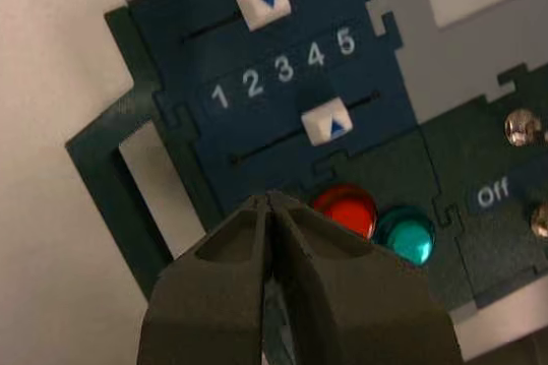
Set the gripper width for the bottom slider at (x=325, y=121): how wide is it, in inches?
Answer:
0.8 in
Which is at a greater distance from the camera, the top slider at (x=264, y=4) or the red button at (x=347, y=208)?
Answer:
The red button
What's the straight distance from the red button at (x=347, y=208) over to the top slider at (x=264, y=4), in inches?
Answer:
3.8 in
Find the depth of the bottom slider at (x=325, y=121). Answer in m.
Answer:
0.184 m
